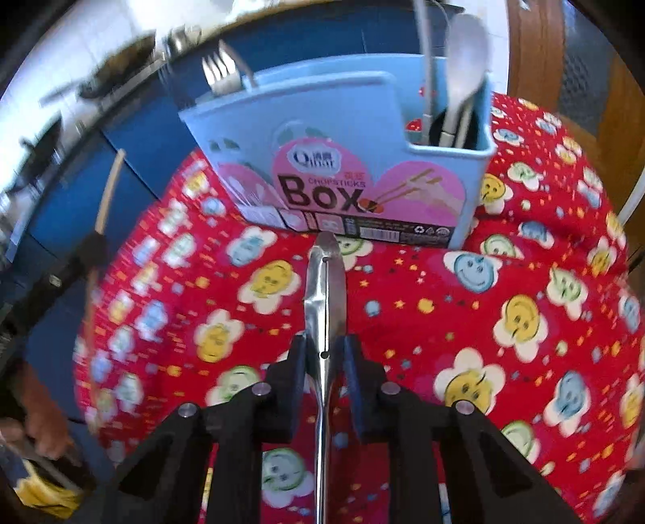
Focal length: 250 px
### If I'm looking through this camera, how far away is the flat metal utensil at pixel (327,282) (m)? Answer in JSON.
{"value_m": 0.131}

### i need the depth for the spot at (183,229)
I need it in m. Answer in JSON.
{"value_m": 0.228}

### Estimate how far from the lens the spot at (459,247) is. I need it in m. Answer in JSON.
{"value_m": 0.150}

